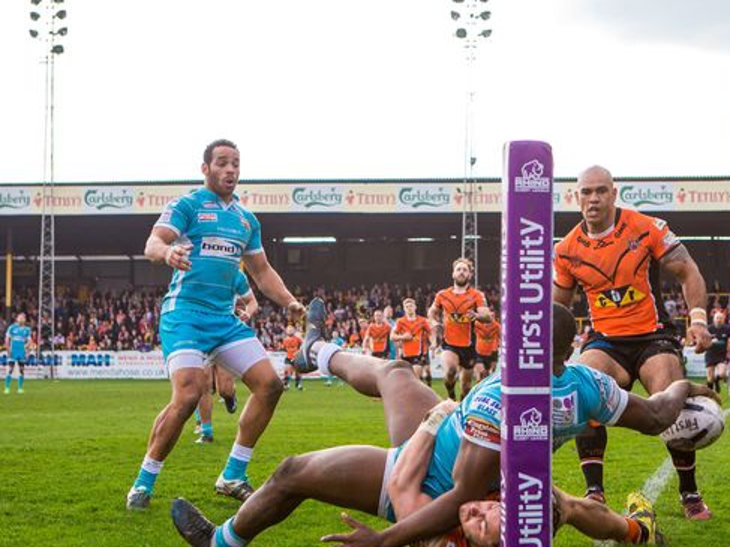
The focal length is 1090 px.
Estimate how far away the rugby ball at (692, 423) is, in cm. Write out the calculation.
Edge pixels: (715, 399), (677, 449)
Actual size ≈ 34.5 cm
Apparent size = √((715 − 677)² + (449 − 399)²) = 63 px
Depth = focal length × actual size / apparent size = 1090 × 34.5 / 63 = 596.9 cm
